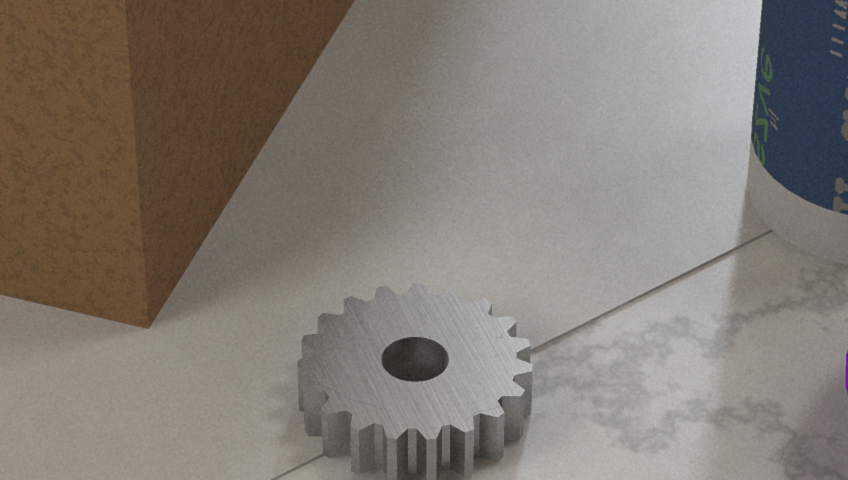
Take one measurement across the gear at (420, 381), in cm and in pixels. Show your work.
Real size ≈ 5.2 cm
Edges: (298, 381), (531, 381)
Size in the image = 531 - 298 = 233 px
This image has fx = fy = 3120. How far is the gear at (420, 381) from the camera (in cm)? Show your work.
Depth = focal length * real size / size in the image = 3120 * 5.2 / 233 = 69.6 cm
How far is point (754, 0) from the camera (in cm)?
82.3
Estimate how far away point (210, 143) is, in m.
0.735
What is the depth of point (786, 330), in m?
0.722
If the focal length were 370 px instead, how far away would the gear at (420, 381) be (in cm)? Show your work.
Depth = focal length * real size / size in the image = 370 * 5.2 / 233 = 8.3 cm
